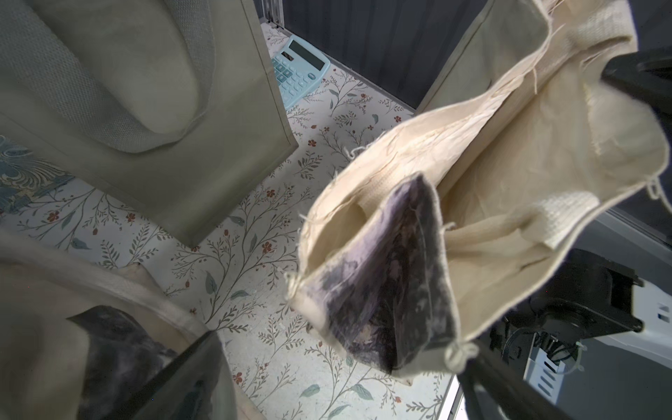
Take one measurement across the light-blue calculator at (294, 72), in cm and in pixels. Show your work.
Actual size ≈ 11.8 cm
Edge pixels: (274, 56), (314, 89)
Apparent size = √((314 − 274)² + (89 − 56)²) = 52 px
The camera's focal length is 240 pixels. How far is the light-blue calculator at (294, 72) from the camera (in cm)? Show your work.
Distance from the camera = focal length × actual size / apparent size = 240 × 11.8 / 52 = 54.5 cm
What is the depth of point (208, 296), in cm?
33.5
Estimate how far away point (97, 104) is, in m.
0.197
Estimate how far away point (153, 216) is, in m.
0.301
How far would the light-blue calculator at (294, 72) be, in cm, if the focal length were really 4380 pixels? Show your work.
Distance from the camera = focal length × actual size / apparent size = 4380 × 11.8 / 52 = 993.9 cm
